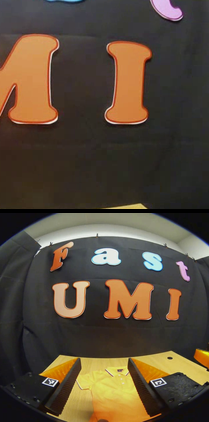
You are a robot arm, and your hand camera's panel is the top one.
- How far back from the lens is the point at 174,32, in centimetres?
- 79.5 cm
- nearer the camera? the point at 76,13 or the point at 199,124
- the point at 76,13
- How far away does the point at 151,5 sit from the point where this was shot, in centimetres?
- 76.4 cm
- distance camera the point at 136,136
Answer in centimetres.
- 72.5 cm
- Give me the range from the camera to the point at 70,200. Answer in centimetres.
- 65.7 cm
